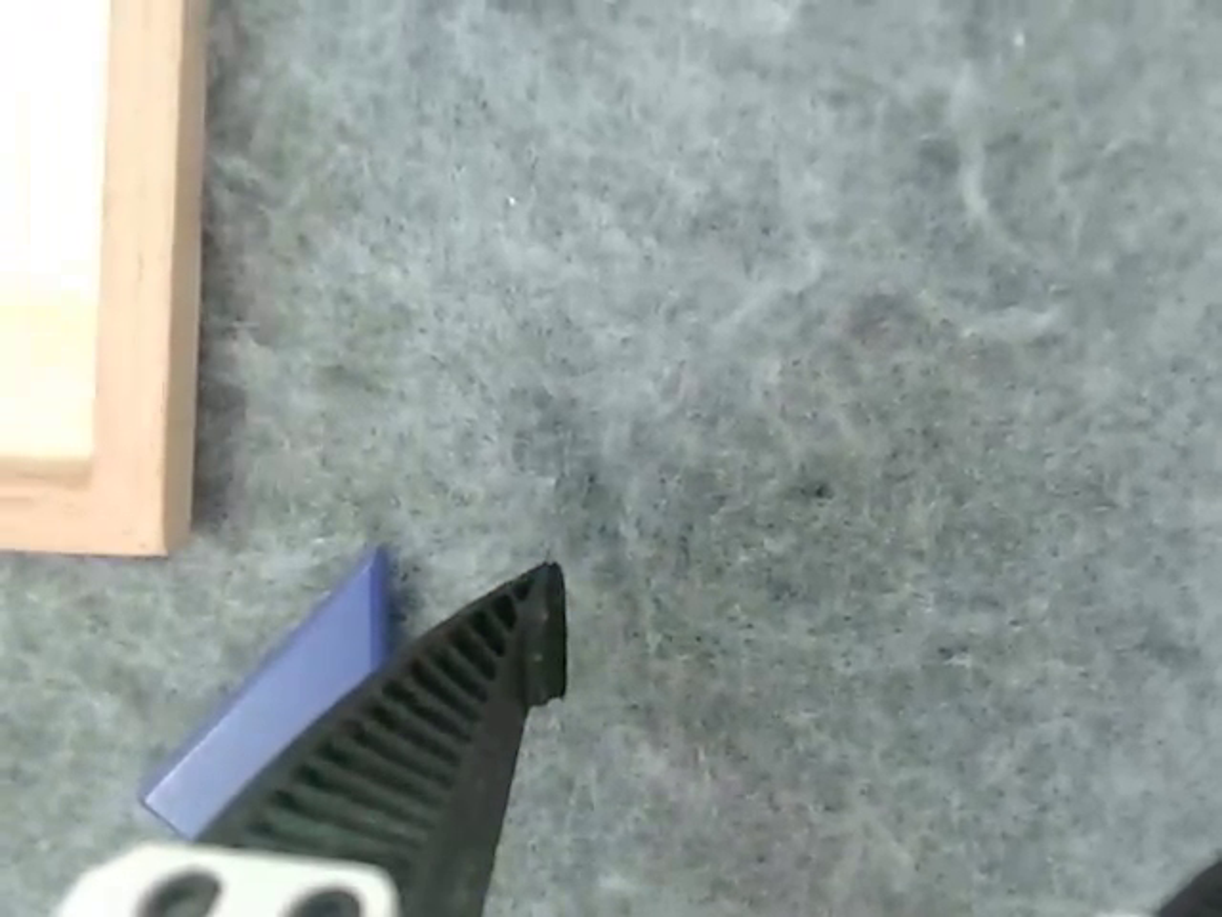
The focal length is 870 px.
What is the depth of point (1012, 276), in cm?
13.9
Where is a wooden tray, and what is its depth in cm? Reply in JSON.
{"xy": [100, 75], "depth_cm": 12.5}
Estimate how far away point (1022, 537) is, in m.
0.141
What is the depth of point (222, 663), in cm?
13.5
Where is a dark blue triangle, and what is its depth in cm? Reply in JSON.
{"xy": [337, 648], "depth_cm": 12.8}
